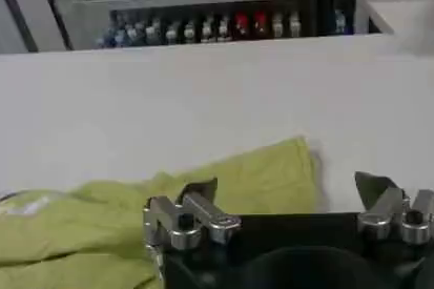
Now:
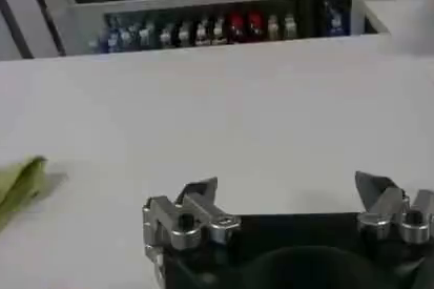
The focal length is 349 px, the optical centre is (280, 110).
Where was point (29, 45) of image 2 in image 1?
[36, 40]
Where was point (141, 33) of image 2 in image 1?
[147, 30]
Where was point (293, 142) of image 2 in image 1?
[300, 134]
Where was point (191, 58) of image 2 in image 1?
[195, 54]
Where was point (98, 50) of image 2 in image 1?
[104, 46]
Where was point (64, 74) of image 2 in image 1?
[76, 67]
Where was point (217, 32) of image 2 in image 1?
[222, 30]
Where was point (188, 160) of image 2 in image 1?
[199, 149]
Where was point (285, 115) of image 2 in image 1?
[291, 109]
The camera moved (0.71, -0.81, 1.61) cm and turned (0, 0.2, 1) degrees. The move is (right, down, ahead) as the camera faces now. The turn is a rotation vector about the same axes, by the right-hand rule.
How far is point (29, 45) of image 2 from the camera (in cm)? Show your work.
Same point in image 1: (36, 40)
Lens distortion: small
Without the rotation = (36, 40) rotated by (0, -0.2, -1) degrees = (33, 44)
Parallax in x = 33 − 29 = 4 px, too small to triangulate
Depth ≈ 200.1 cm
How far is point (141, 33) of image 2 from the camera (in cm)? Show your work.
Same point in image 1: (147, 30)
Lens distortion: small
Without the rotation = (147, 30) rotated by (0, -0.2, -1) degrees = (144, 32)
Parallax in x = 144 − 141 = 3 px, too small to triangulate
Depth ≈ 138.5 cm
